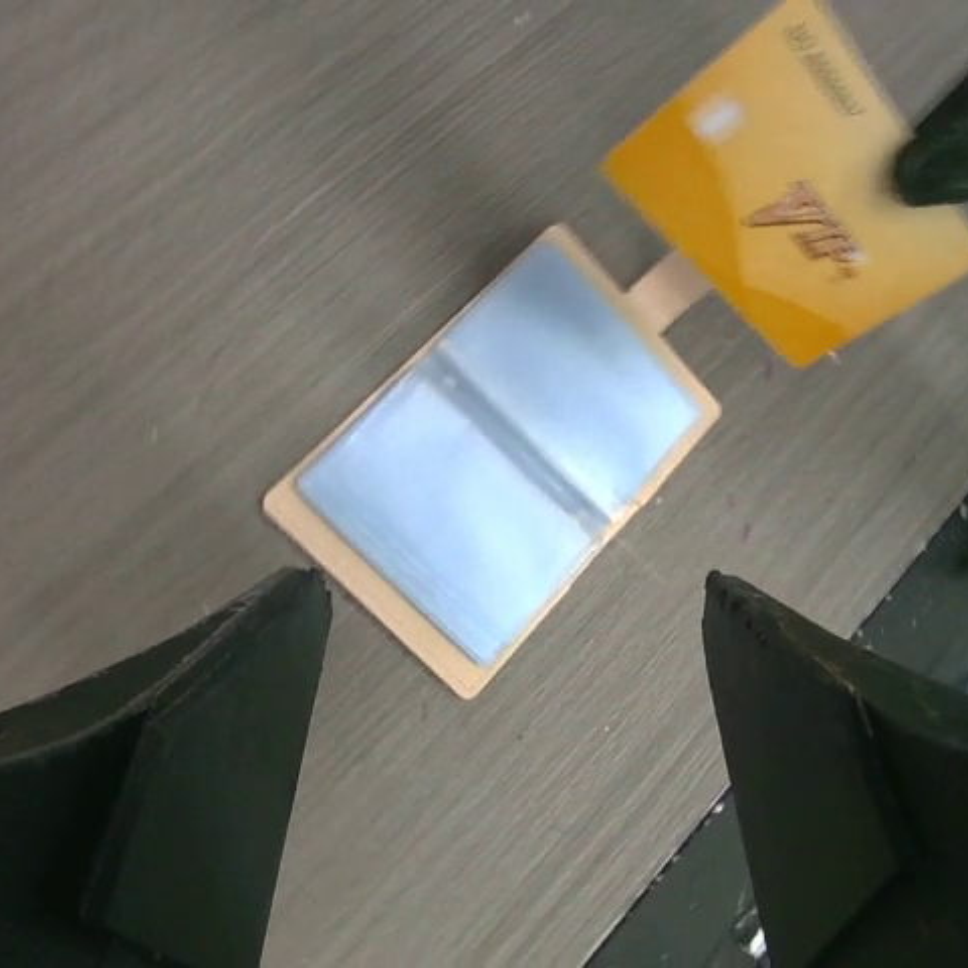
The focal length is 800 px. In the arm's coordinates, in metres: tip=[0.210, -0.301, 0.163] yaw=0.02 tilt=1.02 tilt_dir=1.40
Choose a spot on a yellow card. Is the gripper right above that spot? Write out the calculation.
Yellow card: at (759, 170)
Spot straight below the gripper: (400, 583)
Gap right in the image: about 0.058 m
Gap up in the image: about 0.092 m
Image right, in the arm's axes = (cos(yaw), sin(yaw)) = (cos(0.02), sin(0.02)) = (1.000, 0.020)
Image up, in the arm's axes = (-sin(yaw), cos(yaw)) = (-0.020, 1.000)
Move = gap right * image right + gap up * image up = 0.058 * (1.000, 0.020) + 0.092 * (-0.020, 1.000) = (0.056, 0.093) m
Target = tip + move = (0.210, -0.301) + (0.056, 0.093) = (0.266, -0.208) m
Distance to move = sqrt(0.056^2 + 0.093^2) = 0.109 m
Lined up (within 0.02 m)? 0.109 >= 0.02, so no
